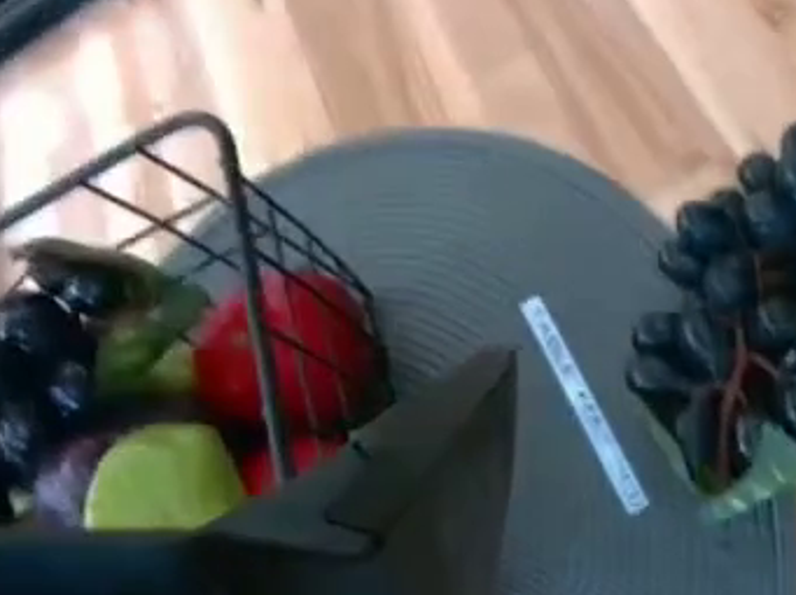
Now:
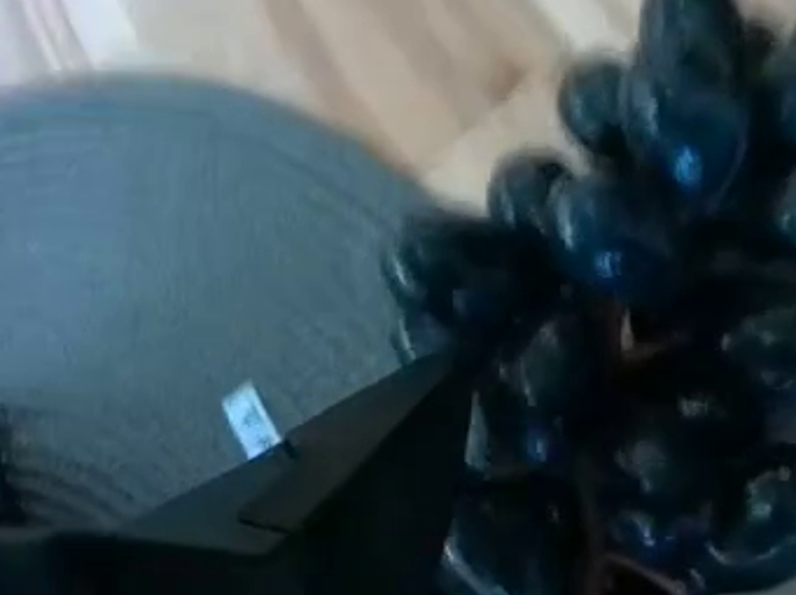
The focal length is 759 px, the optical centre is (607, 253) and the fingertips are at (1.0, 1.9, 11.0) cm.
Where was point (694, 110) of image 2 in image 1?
out of view
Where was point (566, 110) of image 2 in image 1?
[741, 175]
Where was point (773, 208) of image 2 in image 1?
out of view
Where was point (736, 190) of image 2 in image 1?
out of view
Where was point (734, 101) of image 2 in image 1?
out of view
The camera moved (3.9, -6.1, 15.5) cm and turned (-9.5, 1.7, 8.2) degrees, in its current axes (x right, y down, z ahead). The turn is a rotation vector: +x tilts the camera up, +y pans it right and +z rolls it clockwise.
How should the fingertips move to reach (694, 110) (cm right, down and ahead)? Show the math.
In image 1: out of view, so can't triangulate
Estimated depth ≈ 10.2 cm
Right of the camera = (x - centre x) × depth / focal length = (694 - 607) × 10.2 / 759 = 1.2 cm
Down from the camera = (y - centre y) × depth / focal length = (110 - 253) × 10.2 / 759 = -1.9 cm
From the fingertips = (right, down, depth) - fingertips = (1.2, -1.9, 10.2) - (1.0, 1.9, 11.0) = (0.2, -3.8, -0.8) cm
Is that point where the fingertips would close? no
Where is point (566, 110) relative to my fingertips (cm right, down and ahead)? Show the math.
In image 1: (741, 175)
Lens distortion: small
Corrected for the turn = (741, 175) rotated by (9.5, -1.7, -8.2) degrees = (700, 28)
Parallax in x = 700 - 566 = 134 px
Pixels from centre = 700 - 607 = 93 px
Depth = (focal length × move right - pixels from centre × move ahead) / parallax = (759 × 3.9 - 93 × 15.5) / 134 = (2960.1 - 1441.5) / 134 = 1518.6 / 134 = 11.3 cm
Right of the camera = (x - centre x) × depth / focal length = (566 - 607) × 11.3 / 759 = -0.6 cm
Down from the camera = (y - centre y) × depth / focal length = (110 - 253) × 11.3 / 759 = -2.1 cm
From the fingertips = (right, down, depth) - fingertips = (-0.6, -2.1, 11.3) - (1.0, 1.9, 11.0) = (-1.6, -4.0, 0.3) cm
Is that point where the fingertips would close? no
